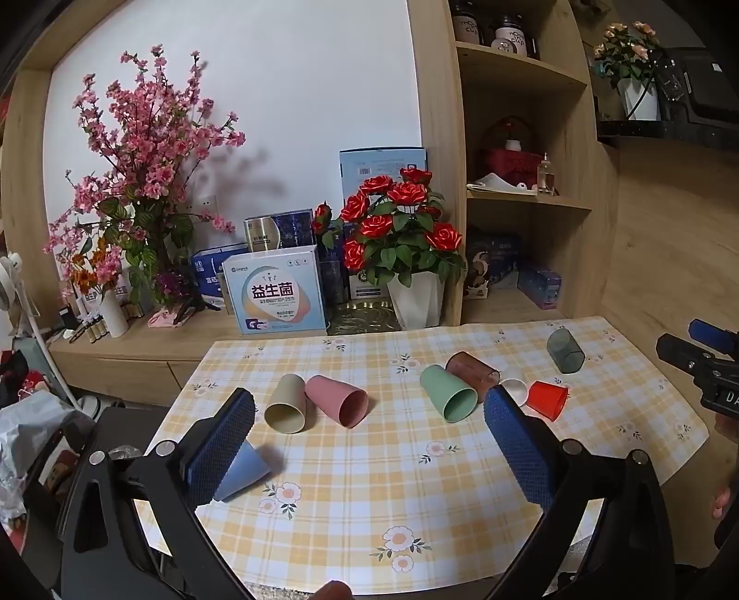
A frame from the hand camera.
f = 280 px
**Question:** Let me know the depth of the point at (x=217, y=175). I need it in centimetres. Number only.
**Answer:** 87.5

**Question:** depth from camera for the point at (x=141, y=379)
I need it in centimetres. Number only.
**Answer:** 77.0

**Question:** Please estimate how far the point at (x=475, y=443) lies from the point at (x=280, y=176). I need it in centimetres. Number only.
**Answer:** 96.6

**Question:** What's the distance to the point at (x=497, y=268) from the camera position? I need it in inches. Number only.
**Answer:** 37.5

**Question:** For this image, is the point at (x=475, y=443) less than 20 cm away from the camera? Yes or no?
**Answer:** no

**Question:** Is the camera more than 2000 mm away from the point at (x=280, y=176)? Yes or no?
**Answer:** no

